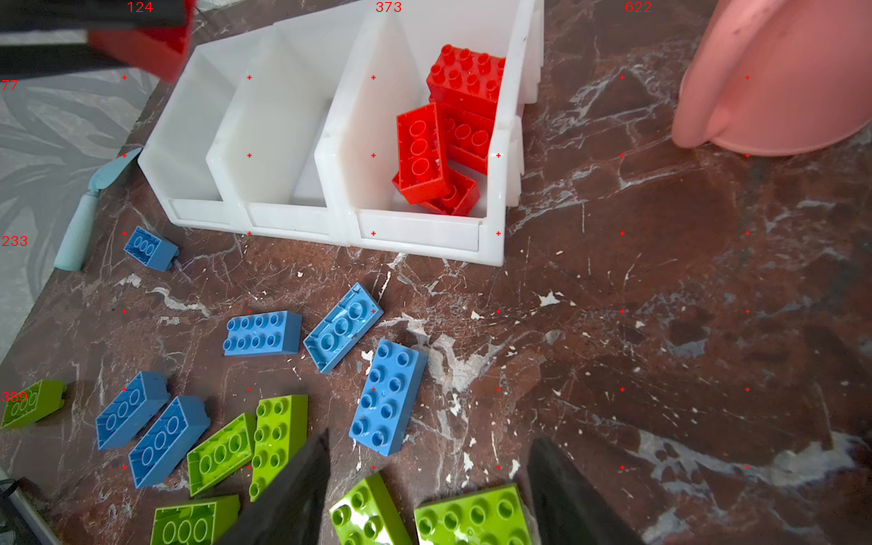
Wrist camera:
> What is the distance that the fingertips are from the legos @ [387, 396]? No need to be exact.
~12 cm
